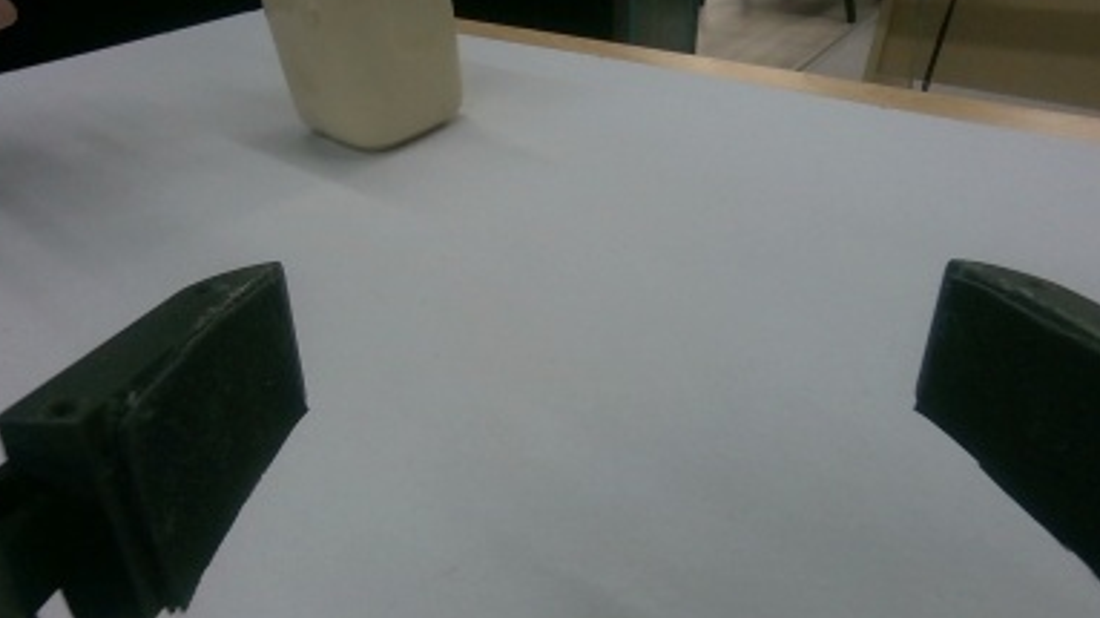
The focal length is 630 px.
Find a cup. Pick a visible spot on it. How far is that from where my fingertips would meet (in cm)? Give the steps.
Where the fingertips would meet: pixel (614, 335), depth ≈ 11.2 cm
Cup: pixel (360, 41), depth ≈ 31.1 cm
Forward = object depth - fingertip depth = 31.1 - 11.2 = 19.9 cm
Right of the fingertips ≈ -11.1 cm
Down from the fingertips ≈ -13.5 cm
Distance = sqrt(forward^2 + right^2 + down^2) = sqrt(19.9^2 + (-11.1)^2 + (-13.5)^2) = 26.5 cm
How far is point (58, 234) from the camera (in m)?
0.296
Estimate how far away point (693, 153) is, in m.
0.337
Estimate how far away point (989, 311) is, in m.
0.078
